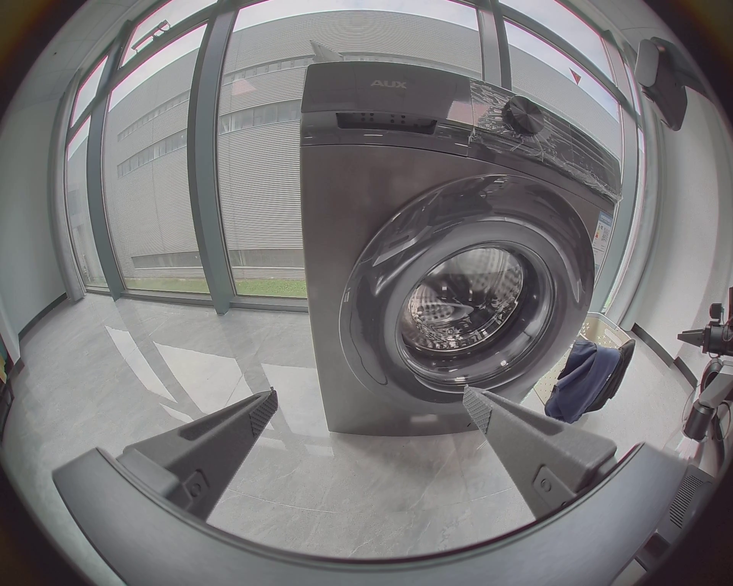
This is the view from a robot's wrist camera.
**Give me the depth of the spot at 351,316. Measure in centimeters. A rough figure will do.**
29

**Are the camera and the spot at 457,166 separated by more than 40cm?**
no

**How far back from the lens is the spot at 294,271? Measure in centimeters. A rough figure will do.**
112

